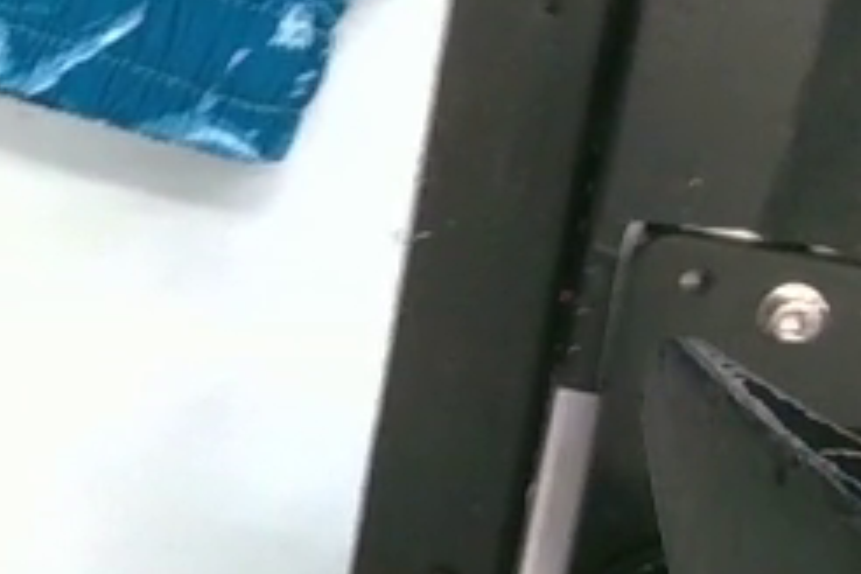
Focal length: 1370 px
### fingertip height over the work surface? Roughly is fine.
17 cm.

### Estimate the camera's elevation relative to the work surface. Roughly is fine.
31 cm.

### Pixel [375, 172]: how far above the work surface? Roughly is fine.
0 cm.

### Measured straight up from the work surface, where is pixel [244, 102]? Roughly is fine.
5 cm.

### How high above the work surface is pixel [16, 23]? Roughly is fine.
6 cm.

